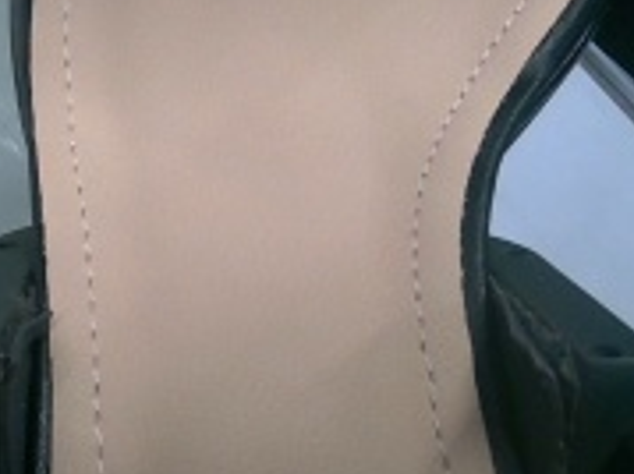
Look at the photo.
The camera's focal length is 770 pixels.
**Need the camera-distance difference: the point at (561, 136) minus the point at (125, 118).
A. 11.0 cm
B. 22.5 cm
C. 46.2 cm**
C

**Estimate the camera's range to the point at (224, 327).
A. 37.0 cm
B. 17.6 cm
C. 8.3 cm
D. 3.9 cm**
C

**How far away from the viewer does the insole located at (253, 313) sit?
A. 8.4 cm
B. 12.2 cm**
A

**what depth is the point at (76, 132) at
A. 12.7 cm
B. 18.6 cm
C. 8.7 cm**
C

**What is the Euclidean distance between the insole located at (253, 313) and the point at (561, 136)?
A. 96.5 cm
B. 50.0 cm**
B

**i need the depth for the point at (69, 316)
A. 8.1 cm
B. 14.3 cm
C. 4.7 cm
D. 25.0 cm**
A

